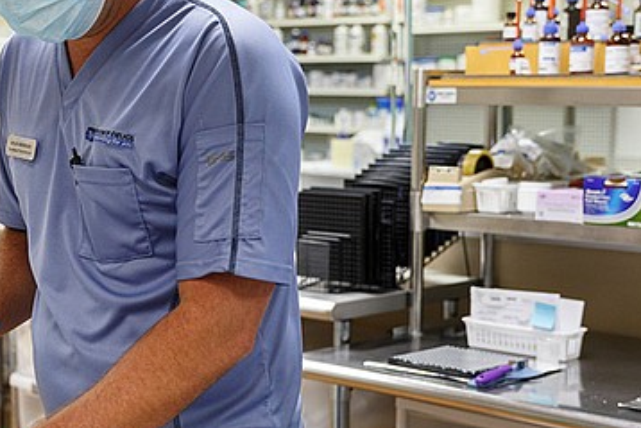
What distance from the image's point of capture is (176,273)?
170cm

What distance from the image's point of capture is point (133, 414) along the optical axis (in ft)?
5.28

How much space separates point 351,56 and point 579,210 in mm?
3917

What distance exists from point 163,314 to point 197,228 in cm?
15

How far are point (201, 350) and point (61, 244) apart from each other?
0.31m

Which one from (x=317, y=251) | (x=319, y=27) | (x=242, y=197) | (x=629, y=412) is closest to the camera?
(x=242, y=197)

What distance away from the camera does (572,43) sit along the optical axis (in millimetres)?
2943

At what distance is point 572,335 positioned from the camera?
9.76 ft

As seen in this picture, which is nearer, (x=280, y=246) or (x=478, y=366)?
(x=280, y=246)

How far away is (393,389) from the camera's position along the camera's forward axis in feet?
9.11

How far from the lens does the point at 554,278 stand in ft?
11.3

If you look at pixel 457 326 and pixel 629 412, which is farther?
pixel 457 326

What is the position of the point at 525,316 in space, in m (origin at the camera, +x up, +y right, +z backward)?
(-0.23, 0.46, -3.02)

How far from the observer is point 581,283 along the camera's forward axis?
340 centimetres

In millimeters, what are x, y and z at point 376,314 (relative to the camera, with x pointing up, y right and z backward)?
(-259, 144, -3408)

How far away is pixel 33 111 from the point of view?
1.90 m

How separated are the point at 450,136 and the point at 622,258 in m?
0.98

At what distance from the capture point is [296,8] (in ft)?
22.5

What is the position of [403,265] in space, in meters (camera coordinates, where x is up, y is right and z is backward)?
(-0.13, 0.21, -3.35)

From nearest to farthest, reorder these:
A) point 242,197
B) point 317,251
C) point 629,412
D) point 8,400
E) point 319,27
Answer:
point 242,197 < point 629,412 < point 317,251 < point 8,400 < point 319,27

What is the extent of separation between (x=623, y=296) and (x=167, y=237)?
72.9 inches

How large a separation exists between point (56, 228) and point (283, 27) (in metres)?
5.24

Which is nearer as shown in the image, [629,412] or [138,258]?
[138,258]
